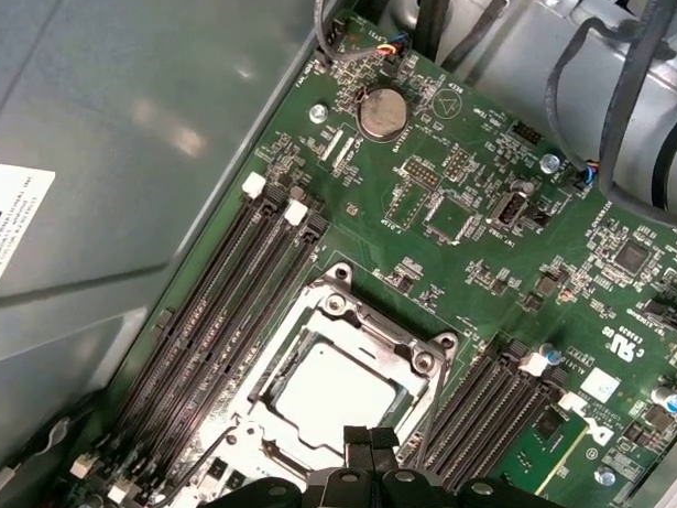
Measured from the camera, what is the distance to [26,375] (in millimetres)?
140

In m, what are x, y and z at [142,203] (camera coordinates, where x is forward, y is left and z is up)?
(0.137, 0.062, 0.016)

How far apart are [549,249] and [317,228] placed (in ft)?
0.331

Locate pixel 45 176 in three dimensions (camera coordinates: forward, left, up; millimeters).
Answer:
(91, 62, 16)

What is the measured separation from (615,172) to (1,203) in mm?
224

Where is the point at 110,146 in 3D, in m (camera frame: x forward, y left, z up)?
(0.105, 0.056, 0.026)

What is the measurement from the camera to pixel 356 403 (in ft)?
0.621

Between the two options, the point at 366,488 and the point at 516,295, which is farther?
the point at 516,295

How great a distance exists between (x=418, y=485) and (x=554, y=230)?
13.0 centimetres

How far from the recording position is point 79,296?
0.135 m

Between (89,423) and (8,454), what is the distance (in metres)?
0.044

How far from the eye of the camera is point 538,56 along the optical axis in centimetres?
19.6

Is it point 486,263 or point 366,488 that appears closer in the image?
point 366,488

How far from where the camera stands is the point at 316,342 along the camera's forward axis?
19.0cm

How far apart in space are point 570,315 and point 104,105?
0.189 meters

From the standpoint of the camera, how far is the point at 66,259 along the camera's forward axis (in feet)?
0.382

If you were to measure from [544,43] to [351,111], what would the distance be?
0.307 feet

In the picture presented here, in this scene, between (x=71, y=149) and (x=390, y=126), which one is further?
(x=390, y=126)

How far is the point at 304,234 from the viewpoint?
17.9cm

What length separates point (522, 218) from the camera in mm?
186

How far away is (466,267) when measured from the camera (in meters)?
0.190
